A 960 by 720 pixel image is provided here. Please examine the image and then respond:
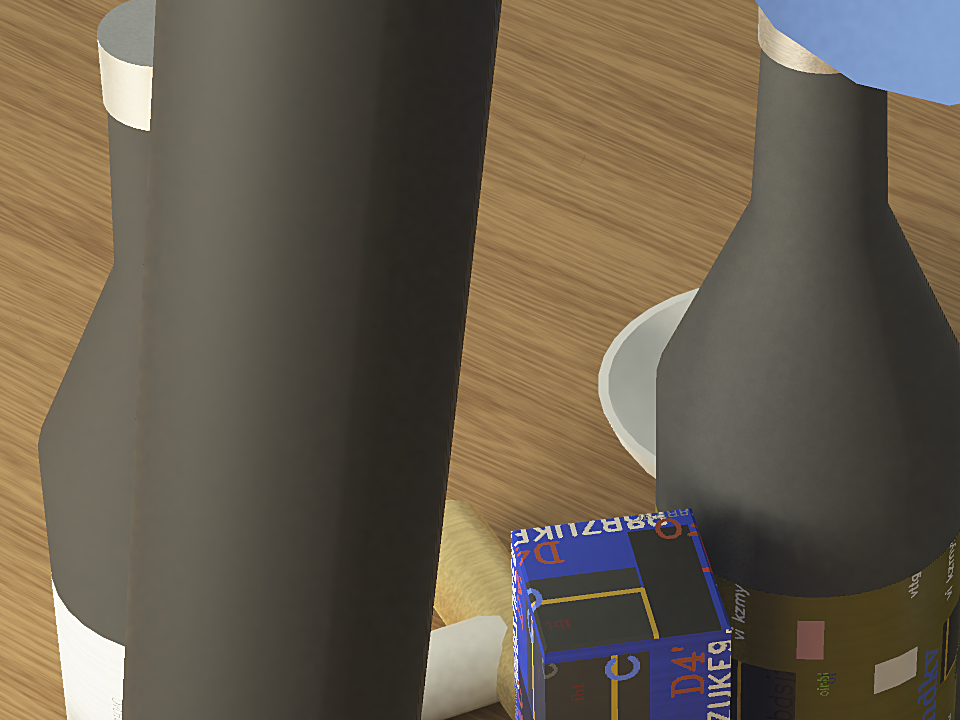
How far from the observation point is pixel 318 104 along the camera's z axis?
0.718 metres

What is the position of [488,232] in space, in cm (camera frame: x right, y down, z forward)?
(0.3, -4.2, 139.5)

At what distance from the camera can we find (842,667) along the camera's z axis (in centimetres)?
103.0

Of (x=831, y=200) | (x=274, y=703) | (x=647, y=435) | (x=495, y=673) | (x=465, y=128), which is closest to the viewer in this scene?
(x=465, y=128)

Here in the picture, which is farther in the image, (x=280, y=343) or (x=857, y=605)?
(x=857, y=605)

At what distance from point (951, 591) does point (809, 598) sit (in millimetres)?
44

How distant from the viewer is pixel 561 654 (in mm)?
962

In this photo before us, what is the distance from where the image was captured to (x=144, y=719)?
0.832 m

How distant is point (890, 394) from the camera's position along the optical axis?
0.993 meters

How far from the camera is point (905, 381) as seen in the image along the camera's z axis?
0.995 meters

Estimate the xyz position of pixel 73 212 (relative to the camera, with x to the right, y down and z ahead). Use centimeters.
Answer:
(-13.4, -4.9, 140.9)

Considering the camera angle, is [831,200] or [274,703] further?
[831,200]

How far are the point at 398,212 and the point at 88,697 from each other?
1.053 feet

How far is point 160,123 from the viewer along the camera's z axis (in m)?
0.746

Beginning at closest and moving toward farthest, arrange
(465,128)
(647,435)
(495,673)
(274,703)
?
(465,128) < (274,703) < (495,673) < (647,435)

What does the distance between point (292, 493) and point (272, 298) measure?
1.80 inches

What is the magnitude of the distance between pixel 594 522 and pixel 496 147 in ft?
1.481

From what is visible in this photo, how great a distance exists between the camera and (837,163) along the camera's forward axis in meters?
0.968

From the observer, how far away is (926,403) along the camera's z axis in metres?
1.000

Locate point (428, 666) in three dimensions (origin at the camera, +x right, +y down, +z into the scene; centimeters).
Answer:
(-1.4, 8.5, 119.0)

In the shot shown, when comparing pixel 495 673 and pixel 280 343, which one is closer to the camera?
pixel 280 343

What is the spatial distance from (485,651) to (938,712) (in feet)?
0.574

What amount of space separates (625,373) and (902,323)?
30.7 cm
